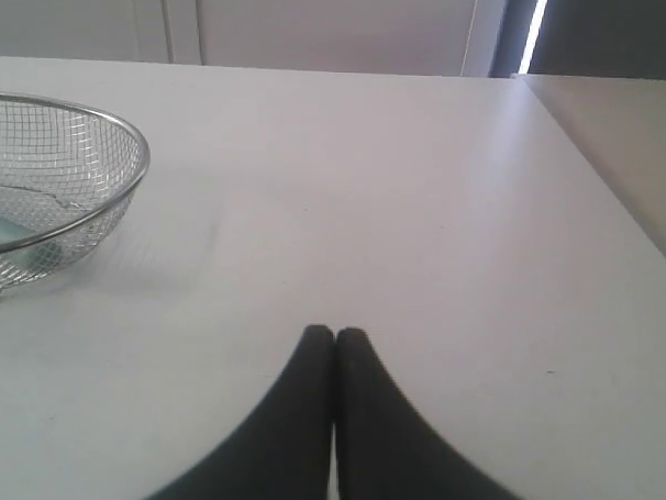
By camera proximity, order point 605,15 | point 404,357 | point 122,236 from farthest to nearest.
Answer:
point 605,15 → point 122,236 → point 404,357

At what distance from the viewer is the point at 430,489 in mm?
61

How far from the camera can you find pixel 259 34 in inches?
36.17

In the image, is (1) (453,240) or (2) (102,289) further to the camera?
(1) (453,240)

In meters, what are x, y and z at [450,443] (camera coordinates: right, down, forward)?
(0.058, 0.095, 0.274)

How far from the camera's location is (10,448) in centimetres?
26.7

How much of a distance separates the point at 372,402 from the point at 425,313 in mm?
264

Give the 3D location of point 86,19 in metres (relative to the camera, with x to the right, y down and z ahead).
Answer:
(-0.415, -0.389, 0.905)

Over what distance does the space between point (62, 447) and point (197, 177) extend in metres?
0.255

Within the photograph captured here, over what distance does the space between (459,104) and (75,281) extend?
436 mm

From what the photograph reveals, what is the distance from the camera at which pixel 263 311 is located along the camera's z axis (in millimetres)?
342

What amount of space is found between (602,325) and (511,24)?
0.717 m

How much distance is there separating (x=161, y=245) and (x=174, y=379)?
0.124 metres

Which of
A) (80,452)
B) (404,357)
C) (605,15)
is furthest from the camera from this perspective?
(605,15)

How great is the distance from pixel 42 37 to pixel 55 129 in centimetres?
61.8

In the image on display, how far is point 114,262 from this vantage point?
0.377m

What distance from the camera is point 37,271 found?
32.2 cm

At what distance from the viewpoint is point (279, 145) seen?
0.518 metres

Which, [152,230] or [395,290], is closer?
[395,290]

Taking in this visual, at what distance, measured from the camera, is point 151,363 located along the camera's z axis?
0.309 metres

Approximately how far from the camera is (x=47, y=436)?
0.272 metres

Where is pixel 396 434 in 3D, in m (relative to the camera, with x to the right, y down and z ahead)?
(0.009, 0.025, 0.075)
